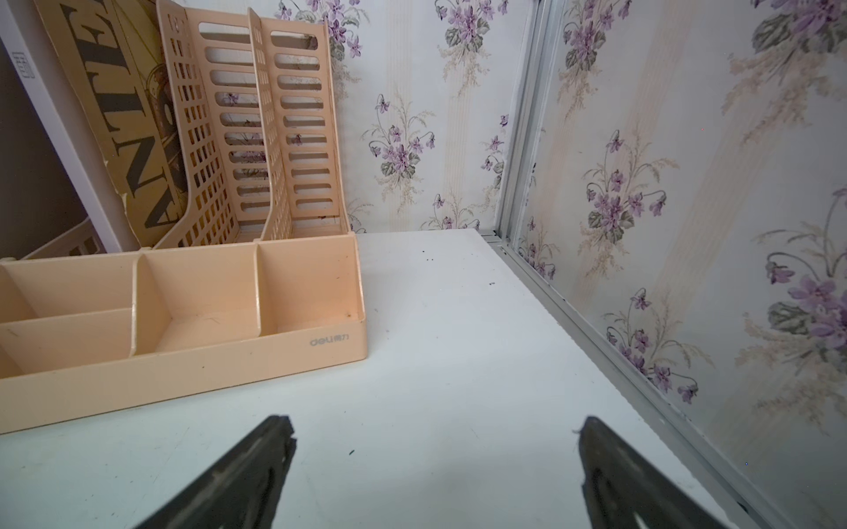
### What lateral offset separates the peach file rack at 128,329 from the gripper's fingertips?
Left by 22.8 cm

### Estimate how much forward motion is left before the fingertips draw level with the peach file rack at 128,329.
11.6 cm

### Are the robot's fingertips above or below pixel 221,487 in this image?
Above

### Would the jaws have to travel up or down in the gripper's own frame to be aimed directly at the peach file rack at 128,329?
Down

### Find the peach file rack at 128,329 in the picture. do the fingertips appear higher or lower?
Lower

